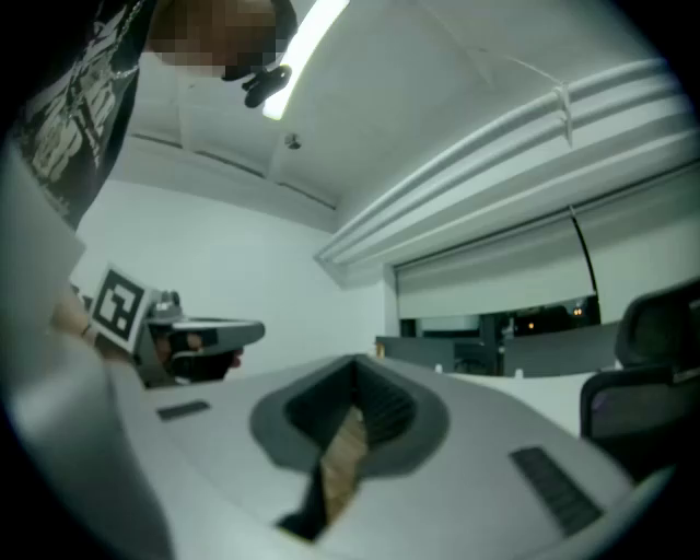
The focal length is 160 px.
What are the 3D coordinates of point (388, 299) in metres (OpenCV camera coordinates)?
(0.385, 0.254, 1.778)

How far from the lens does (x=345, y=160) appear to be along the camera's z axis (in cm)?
211.8

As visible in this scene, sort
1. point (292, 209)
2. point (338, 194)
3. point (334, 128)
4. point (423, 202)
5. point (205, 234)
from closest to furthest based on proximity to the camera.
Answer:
1. point (423, 202)
2. point (205, 234)
3. point (334, 128)
4. point (292, 209)
5. point (338, 194)

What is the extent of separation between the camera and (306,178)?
8.110 ft

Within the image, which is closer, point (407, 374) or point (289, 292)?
point (407, 374)

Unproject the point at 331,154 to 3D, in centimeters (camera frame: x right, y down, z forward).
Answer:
(-31.4, -174.4, 204.3)

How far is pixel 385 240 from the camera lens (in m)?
1.738

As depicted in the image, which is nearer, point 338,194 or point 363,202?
point 363,202

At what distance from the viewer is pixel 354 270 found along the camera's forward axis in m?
2.307

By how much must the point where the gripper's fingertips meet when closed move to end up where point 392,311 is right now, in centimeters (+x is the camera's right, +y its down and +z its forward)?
(43.0, 33.4, 166.2)

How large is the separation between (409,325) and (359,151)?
2363mm

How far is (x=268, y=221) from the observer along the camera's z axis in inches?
77.98

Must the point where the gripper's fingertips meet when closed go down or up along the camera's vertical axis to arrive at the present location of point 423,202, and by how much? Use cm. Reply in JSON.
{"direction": "up", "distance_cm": 61.1}

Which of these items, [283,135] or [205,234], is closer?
[205,234]

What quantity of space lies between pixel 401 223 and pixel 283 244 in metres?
1.473

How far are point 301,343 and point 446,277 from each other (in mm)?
1729

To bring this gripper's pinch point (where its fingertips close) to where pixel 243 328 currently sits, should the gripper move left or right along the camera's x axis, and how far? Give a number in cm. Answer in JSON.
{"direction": "left", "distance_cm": 12.1}

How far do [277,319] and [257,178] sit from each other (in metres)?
2.035

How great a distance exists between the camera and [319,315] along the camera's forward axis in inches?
81.73

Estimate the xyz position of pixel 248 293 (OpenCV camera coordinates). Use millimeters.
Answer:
(-1146, 192, 1616)

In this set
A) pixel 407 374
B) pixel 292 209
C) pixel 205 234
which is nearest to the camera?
pixel 407 374

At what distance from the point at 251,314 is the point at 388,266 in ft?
5.351

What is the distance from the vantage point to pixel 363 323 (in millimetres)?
1948

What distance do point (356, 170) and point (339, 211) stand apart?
0.772 meters

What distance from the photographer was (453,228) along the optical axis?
1211 mm

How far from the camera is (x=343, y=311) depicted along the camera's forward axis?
2315 millimetres

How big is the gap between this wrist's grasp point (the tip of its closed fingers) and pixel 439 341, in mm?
1241
